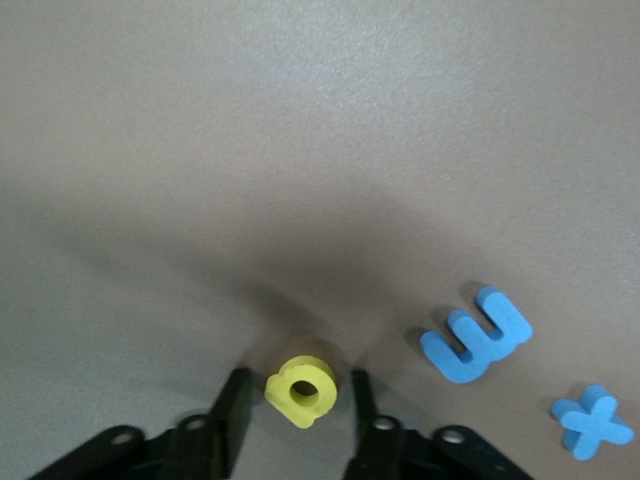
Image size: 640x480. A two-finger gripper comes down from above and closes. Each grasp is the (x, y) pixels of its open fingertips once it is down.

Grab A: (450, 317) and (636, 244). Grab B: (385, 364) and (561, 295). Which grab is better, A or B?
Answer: B

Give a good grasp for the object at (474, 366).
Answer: [[435, 291], [507, 374]]

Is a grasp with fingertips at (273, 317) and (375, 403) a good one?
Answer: No

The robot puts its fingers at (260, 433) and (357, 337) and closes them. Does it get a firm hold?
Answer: Yes

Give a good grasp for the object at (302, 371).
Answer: [[264, 419], [348, 348]]

